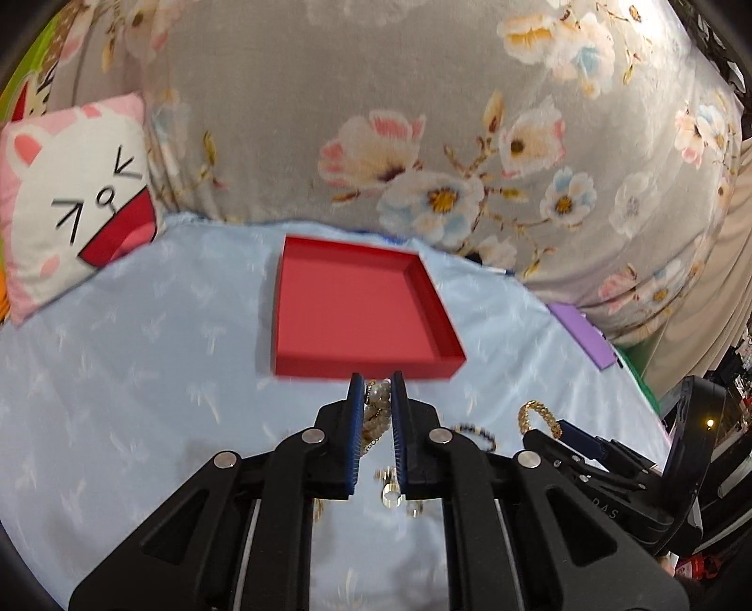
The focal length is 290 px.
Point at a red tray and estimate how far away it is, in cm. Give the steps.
Position in the image: (358, 308)
Endpoints: (276, 305), (447, 315)
Size in the image = √((447 - 276)² + (315 - 305)²) = 171 px
Real size ≈ 25.2 cm
Depth = focal length · real size / size in the image = 290 · 25.2 / 171 = 42.7 cm
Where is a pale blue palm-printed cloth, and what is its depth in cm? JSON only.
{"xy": [142, 374], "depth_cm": 24.1}
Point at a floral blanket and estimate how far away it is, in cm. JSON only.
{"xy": [562, 143], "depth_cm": 44.3}
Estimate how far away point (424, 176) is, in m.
0.520
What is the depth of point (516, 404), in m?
0.385
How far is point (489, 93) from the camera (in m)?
0.383
